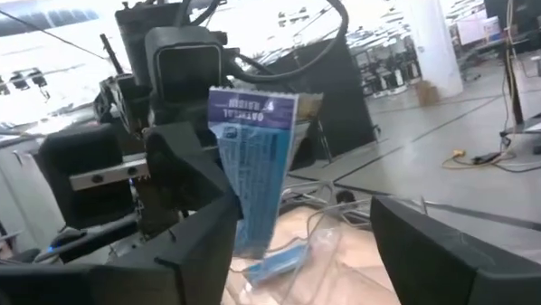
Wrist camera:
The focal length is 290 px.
Does the gap between the lens and the surface at (501, 175) exceed 1 meter?
[a] No
[b] Yes
b
Is distance camera to the surface at (443, 294) smaller than 0.04 meters?
[a] Yes
[b] No
b
From this vantage point, how far off is the surface at (47, 53)?
[a] 0.73 meters
[b] 4.04 meters
[c] 1.29 meters
[d] 2.29 meters
b
